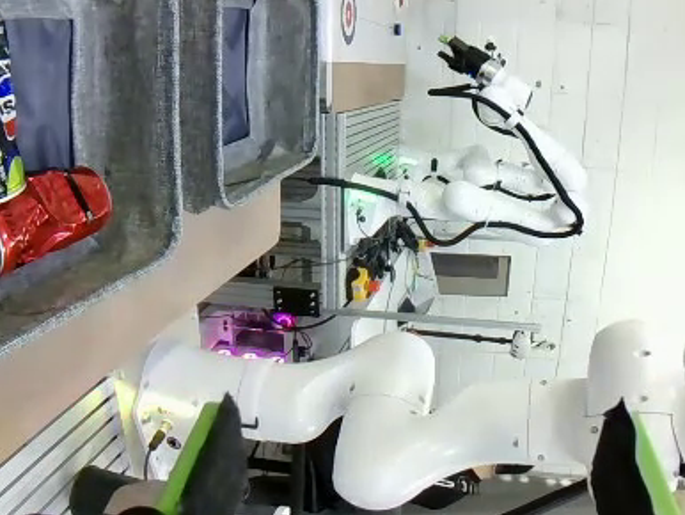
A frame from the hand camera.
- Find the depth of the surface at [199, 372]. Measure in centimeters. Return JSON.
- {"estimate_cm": 86.5}
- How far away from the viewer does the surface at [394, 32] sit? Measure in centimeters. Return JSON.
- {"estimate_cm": 249.0}
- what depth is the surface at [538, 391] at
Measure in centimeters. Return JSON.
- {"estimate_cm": 73.0}
